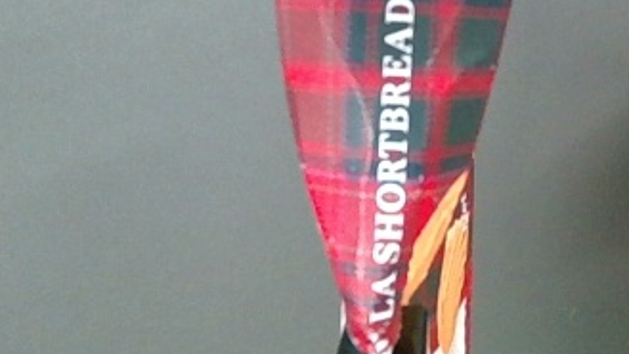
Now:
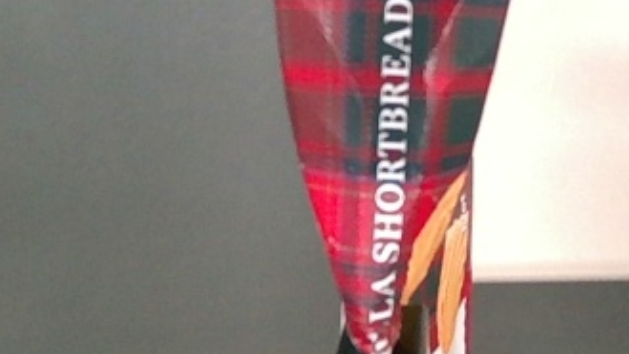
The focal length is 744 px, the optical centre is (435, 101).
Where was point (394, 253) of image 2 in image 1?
moved
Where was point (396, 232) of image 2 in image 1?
moved
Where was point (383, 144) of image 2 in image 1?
moved
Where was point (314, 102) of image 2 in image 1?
moved
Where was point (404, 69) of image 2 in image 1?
moved
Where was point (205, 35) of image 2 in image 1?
out of view
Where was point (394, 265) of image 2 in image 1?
moved
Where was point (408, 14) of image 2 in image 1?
moved
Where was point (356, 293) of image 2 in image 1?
moved
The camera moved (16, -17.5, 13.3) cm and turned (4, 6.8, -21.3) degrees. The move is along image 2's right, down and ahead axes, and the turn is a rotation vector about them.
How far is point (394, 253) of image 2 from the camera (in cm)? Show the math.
Match in image 1: it moved, so can't triangulate
Depth by eye ≈ 11.7 cm
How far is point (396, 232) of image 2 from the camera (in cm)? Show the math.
Match in image 1: it moved, so can't triangulate
Depth by eye ≈ 11.6 cm
